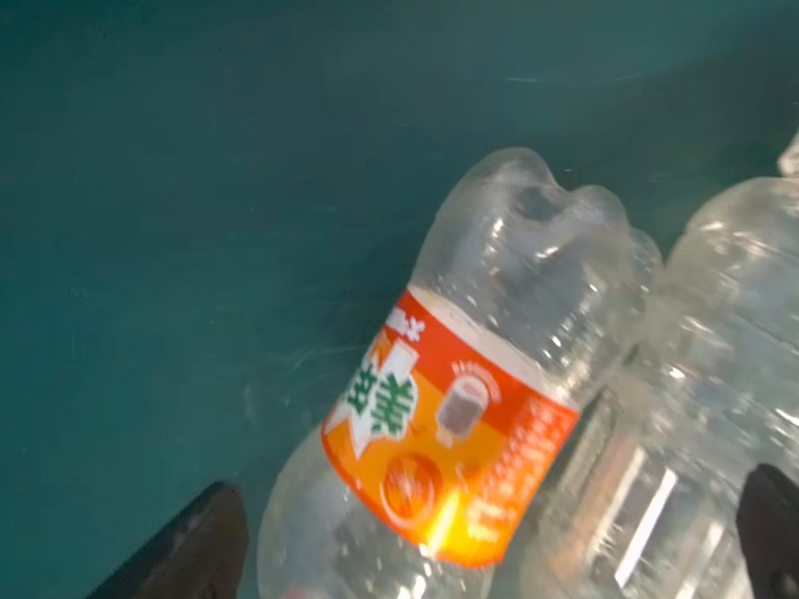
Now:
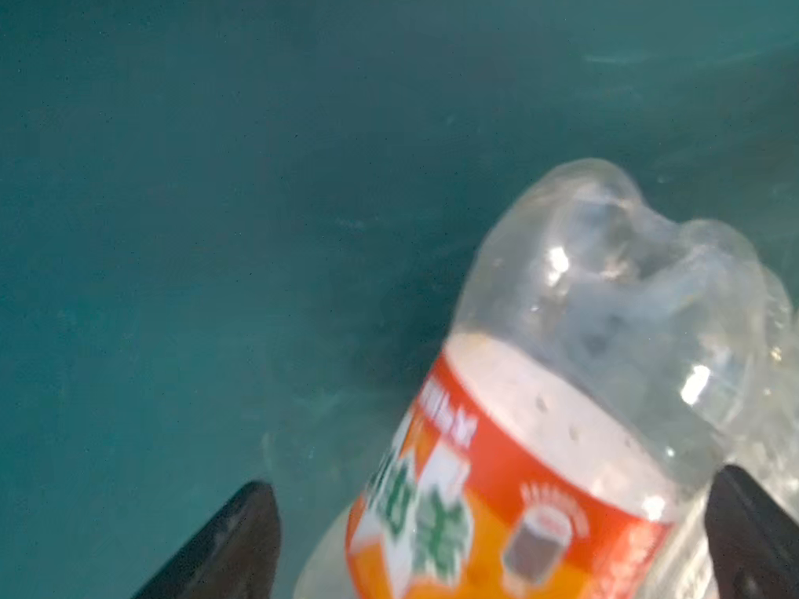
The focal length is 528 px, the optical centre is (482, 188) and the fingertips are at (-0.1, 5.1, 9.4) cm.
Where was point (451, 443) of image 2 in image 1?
[405, 341]
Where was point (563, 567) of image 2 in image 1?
[481, 425]
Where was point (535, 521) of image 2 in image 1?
[462, 388]
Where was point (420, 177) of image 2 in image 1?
[379, 170]
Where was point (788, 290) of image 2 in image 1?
[658, 246]
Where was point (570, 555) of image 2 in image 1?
[486, 415]
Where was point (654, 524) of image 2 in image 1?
[551, 403]
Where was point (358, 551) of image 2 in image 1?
[330, 430]
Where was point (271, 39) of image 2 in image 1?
[262, 66]
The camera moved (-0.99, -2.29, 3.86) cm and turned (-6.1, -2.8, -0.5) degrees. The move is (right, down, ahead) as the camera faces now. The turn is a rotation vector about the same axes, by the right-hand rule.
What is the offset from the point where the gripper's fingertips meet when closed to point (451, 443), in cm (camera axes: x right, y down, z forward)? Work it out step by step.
In image 1: (405, 341)
Lens distortion: small
Without the rotation = (405, 341) rotated by (6.1, 2.8, 0.5) degrees = (432, 280)
Parallax in y = 280 - 443 = -163 px
Pixels from centre = 280 - 188 = 92 px
Depth = (focal length * move down - pixels from centre * move ahead) / parallax = (528 * (-2.29) - 92 * 3.86) / (-163) = (-1209.12 - 355.12) / (-163) = -1564.24 / (-163) = 9.6 cm
Right of the camera ~ -0.6 cm
Down from the camera ~ 4.3 cm
From the fingertips = (right, down, depth) - fingertips = (-0.6, 4.3, 9.6) - (-0.1, 5.1, 9.4) = (-0.5, -0.8, 0.2) cm
Between the fingers? maybe
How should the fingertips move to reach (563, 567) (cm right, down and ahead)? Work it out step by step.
In image 1: (481, 425)
Lens distortion: small
Without the rotation = (481, 425) rotated by (6.1, 2.8, 0.5) degrees = (505, 361)
Parallax in y = 361 - 567 = -206 px
Pixels from centre = 361 - 188 = 173 px
Depth = (focal length * move down - pixels from centre * move ahead) / parallax = (528 * (-2.29) - 173 * 3.86) / (-206) = (-1209.12 - 667.78) / (-206) = -1876.9 / (-206) = 9.1 cm
Right of the camera ~ 1.4 cm
Down from the camera ~ 6.1 cm
From the fingertips = (right, down, depth) - fingertips = (1.4, 6.1, 9.1) - (-0.1, 5.1, 9.4) = (1.5, 1.0, -0.3) cm
Between the fingers? yes
